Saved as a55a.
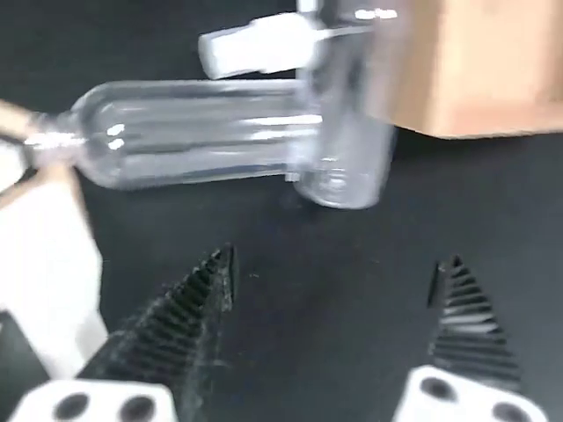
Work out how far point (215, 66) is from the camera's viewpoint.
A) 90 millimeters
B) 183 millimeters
B)
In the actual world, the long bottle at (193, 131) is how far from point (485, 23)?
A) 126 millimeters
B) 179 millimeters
B)
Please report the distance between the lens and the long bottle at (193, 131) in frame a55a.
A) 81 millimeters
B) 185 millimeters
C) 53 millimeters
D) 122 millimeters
B)
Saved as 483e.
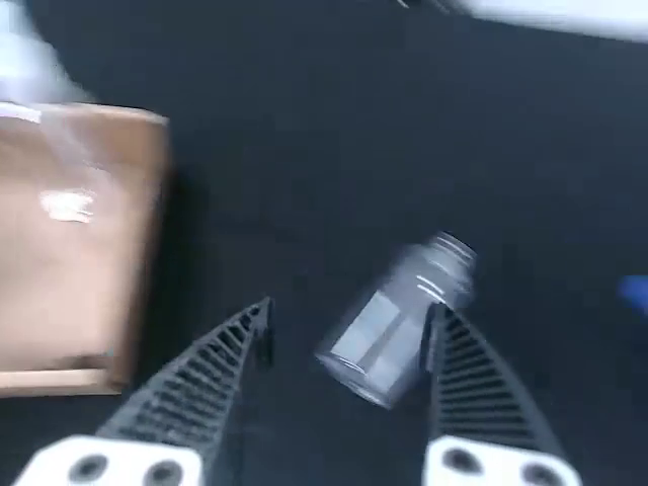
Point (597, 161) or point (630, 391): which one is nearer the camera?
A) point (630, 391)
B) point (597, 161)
A)
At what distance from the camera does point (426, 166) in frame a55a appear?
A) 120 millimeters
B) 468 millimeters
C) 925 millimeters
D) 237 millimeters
D)
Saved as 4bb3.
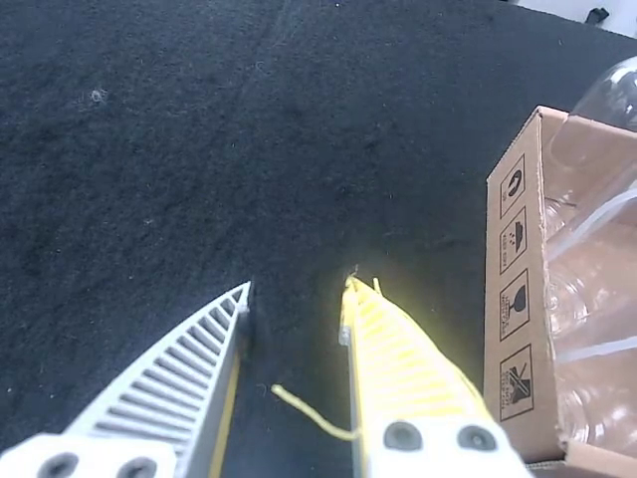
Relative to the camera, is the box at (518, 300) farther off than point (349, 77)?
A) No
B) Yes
A)
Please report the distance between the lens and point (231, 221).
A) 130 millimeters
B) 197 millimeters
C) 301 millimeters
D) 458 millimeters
B)
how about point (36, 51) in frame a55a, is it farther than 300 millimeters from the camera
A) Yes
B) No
B)
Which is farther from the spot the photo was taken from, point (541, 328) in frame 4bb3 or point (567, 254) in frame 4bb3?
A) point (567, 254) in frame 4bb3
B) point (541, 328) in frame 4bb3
A)
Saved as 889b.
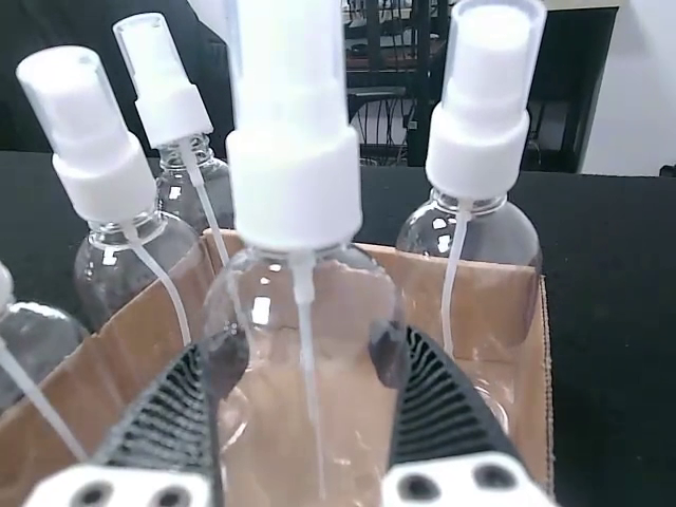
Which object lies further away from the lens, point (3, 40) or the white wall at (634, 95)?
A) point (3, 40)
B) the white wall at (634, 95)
B)
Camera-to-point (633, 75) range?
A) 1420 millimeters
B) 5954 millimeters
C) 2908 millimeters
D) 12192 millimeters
A)
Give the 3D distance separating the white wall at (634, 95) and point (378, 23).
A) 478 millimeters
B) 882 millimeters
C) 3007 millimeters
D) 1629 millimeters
B)
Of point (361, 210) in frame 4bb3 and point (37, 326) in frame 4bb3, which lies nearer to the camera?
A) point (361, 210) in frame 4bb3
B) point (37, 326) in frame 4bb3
B)
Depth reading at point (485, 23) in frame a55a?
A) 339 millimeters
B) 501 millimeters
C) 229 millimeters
C)
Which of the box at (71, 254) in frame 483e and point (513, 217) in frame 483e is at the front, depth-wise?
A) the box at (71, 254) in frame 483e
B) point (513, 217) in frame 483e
A)
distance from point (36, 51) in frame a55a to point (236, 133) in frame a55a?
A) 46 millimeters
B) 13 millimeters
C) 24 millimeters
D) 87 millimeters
D)
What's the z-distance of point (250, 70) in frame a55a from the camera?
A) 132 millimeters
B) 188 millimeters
B)
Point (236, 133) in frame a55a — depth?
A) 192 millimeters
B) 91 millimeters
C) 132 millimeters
A)
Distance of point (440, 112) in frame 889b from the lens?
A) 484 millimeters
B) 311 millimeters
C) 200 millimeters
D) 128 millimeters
D)
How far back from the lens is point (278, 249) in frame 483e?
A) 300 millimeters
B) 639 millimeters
A)
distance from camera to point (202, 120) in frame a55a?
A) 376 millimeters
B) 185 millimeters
B)
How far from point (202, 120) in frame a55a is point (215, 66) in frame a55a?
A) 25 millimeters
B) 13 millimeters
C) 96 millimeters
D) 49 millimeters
A)
